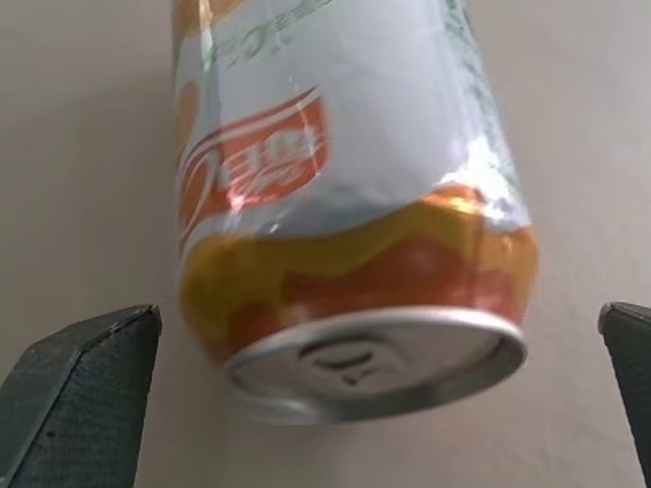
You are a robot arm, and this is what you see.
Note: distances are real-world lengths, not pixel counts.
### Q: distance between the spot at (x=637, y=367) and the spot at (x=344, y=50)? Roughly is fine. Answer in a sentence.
The spot at (x=344, y=50) lies at a distance from the spot at (x=637, y=367) of about 0.06 m.

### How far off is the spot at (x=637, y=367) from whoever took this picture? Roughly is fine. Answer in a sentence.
From the lens, the spot at (x=637, y=367) is about 0.09 m away.

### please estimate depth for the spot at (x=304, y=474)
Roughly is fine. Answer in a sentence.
From where the picture was taken, the spot at (x=304, y=474) is about 0.11 m away.

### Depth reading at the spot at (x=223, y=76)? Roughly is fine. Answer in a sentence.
The estimated depth of the spot at (x=223, y=76) from the camera is 0.11 m.

